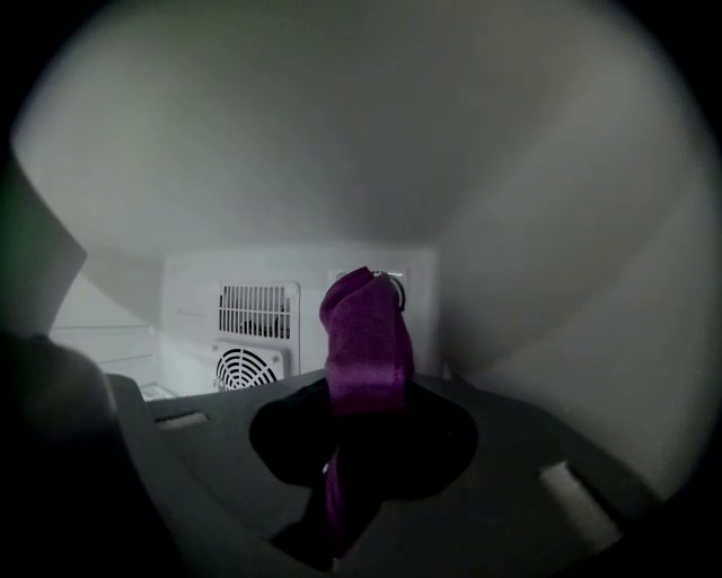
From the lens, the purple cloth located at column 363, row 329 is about 0.092 m away.
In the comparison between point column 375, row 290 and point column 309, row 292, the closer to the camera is point column 375, row 290.
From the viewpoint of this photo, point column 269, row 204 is 0.082 m away.
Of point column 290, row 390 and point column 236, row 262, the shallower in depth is point column 290, row 390.
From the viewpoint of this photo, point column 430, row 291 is 0.120 m away.
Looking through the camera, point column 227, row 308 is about 0.132 m away.
